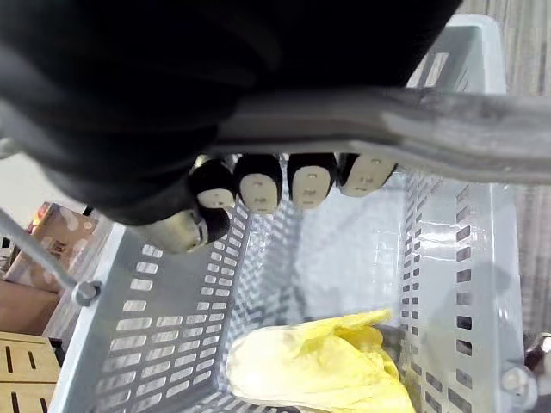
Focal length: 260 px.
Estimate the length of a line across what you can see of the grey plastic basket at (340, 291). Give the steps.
Physical size ≈ 24.5 cm
Edge pixels: (102, 291), (519, 291)
Size in the image = 519 − 102 = 417 px
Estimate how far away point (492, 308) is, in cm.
11.8
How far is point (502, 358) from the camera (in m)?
0.108
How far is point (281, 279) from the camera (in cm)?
36.2
